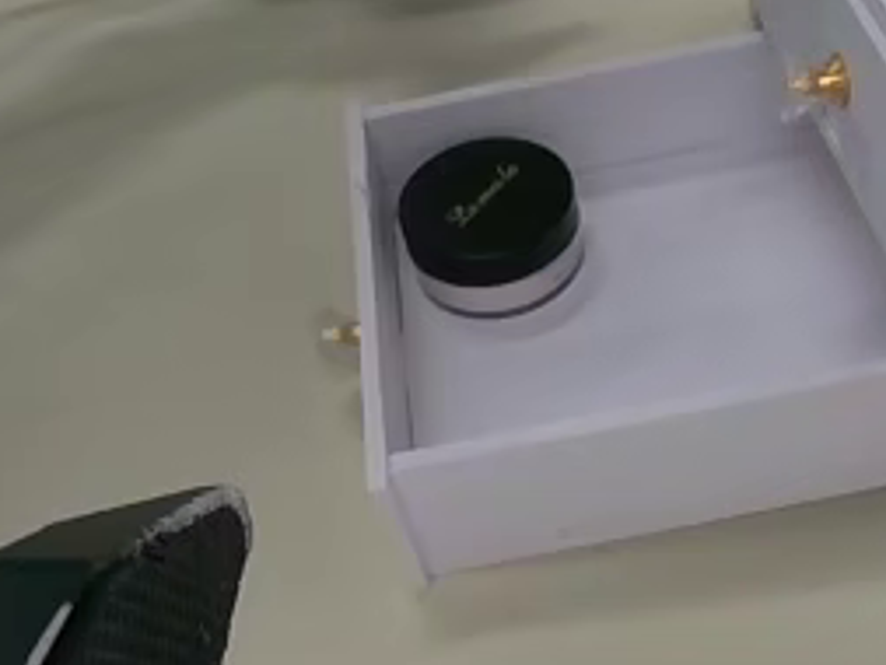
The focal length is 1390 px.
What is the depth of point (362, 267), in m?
0.371
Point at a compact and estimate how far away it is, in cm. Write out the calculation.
Position in the image: (488, 211)
Endpoints: (473, 140), (508, 312)
Apparent size = √((508 − 473)² + (312 − 140)²) = 176 px
Physical size ≈ 5.3 cm
Distance from the camera = focal length × physical size ÷ apparent size = 1390 × 5.3 ÷ 176 = 41.9 cm
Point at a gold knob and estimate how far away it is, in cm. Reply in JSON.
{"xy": [821, 82], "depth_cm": 34.3}
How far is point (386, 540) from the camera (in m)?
0.365
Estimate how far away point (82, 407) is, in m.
0.401
